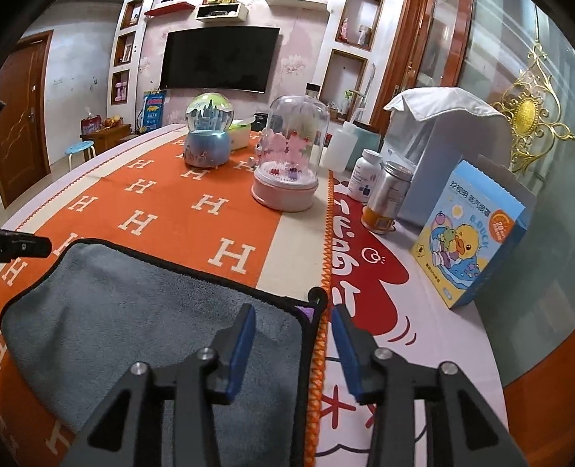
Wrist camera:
range to the duck-print box near (469, 239) (m) = 0.228
lens-to-white appliance near (443, 141) distance (m) = 0.298
dist the white appliance near (443, 141) to the duck-print box near (469, 239) (m) = 0.178
point (289, 359) range from camera (m) = 0.158
point (98, 282) distance from lens (m) = 0.170
